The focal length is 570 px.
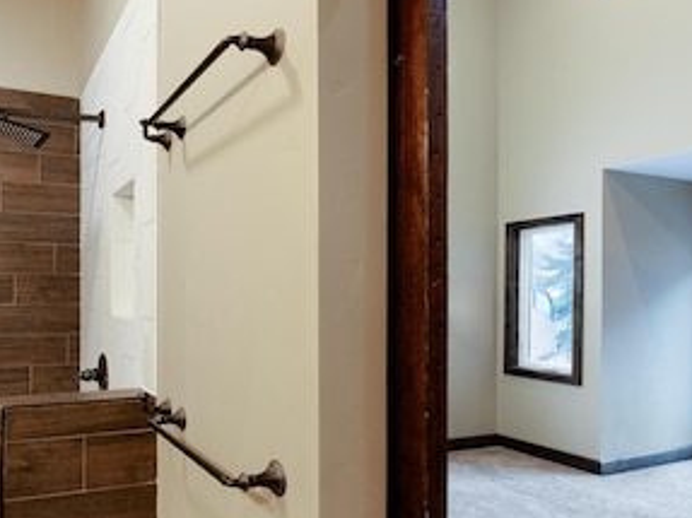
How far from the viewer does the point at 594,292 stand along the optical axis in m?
4.65

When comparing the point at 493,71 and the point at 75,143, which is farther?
the point at 493,71

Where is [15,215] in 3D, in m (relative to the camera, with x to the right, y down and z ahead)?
(-1.61, -0.21, 2.52)

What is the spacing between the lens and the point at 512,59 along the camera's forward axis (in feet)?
18.0

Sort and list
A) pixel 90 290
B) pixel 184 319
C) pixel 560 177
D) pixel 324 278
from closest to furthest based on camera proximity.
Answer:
pixel 324 278 → pixel 184 319 → pixel 90 290 → pixel 560 177

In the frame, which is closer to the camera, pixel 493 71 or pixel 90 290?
pixel 90 290

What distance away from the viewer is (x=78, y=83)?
2.73m

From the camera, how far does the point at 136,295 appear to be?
1850mm

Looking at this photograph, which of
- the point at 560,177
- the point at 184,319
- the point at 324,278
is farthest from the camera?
the point at 560,177

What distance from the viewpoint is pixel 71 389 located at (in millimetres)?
2599

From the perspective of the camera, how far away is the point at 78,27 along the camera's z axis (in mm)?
2739

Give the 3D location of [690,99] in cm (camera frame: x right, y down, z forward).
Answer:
(209, -98, 430)

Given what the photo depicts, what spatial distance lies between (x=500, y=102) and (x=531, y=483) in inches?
126

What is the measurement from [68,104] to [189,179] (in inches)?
70.6

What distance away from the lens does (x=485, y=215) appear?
17.7ft

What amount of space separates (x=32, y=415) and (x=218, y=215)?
0.76m

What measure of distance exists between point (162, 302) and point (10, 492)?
0.64 meters

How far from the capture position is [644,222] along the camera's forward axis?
16.0ft

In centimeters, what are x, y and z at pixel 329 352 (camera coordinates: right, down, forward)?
(-4, 15, 89)

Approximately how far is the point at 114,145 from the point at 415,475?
1.76 meters

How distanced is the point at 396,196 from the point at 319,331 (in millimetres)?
256

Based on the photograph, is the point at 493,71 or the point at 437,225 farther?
the point at 493,71

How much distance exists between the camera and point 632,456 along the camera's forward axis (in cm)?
471
